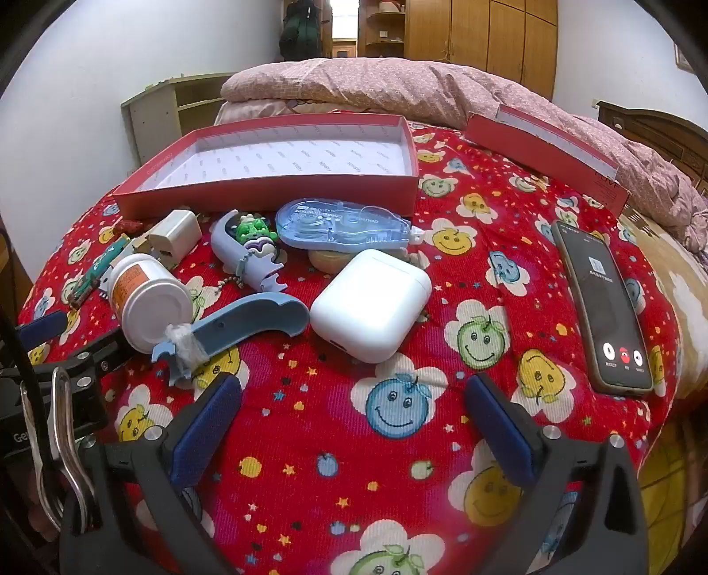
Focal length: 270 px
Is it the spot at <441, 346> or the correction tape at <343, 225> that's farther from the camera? correction tape at <343, 225>
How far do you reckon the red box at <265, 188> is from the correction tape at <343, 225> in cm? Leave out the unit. 6.7
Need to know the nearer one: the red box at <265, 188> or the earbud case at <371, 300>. earbud case
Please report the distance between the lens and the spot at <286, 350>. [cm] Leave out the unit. 11.9
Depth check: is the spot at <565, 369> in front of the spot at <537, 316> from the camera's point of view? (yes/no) yes
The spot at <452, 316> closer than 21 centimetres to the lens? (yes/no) yes
